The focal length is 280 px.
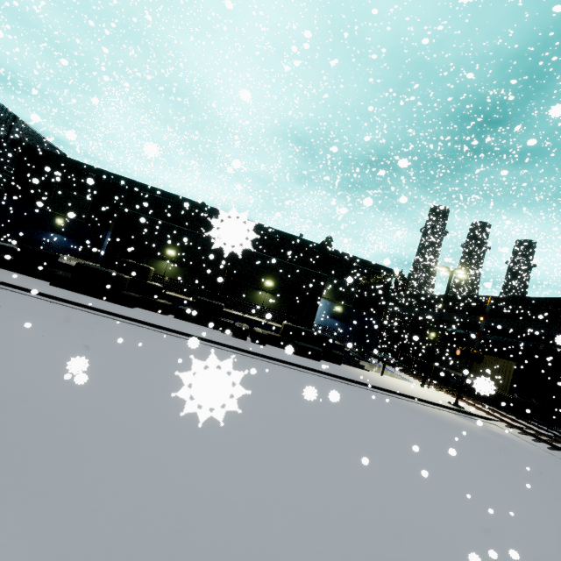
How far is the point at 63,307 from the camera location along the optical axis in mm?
14008

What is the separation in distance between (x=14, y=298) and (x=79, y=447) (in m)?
12.0

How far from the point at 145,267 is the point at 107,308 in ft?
13.4

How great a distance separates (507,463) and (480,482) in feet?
13.1

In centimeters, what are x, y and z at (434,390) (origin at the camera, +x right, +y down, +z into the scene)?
(1249, 893, 2278)

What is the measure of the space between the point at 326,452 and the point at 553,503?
7.57 metres

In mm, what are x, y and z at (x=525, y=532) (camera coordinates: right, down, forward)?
(5650, 5812, 6469)

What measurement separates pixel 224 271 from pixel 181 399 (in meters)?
15.0

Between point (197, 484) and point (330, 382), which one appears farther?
point (330, 382)

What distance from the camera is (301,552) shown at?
407cm

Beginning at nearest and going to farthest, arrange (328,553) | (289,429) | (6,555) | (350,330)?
1. (6,555)
2. (328,553)
3. (289,429)
4. (350,330)

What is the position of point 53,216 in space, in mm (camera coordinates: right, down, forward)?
(-22871, -6390, 28203)

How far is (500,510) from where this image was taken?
7.11 meters

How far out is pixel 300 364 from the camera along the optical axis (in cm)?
1647

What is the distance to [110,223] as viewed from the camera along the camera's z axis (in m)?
28.5

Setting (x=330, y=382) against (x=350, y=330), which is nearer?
(x=330, y=382)

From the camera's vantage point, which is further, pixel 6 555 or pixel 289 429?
pixel 289 429

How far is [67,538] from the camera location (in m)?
3.29

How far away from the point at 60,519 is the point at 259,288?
1955cm

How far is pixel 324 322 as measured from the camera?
32.0 m

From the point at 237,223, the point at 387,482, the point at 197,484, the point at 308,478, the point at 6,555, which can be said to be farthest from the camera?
the point at 387,482

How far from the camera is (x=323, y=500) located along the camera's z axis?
5402mm

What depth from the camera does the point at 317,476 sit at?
6141mm
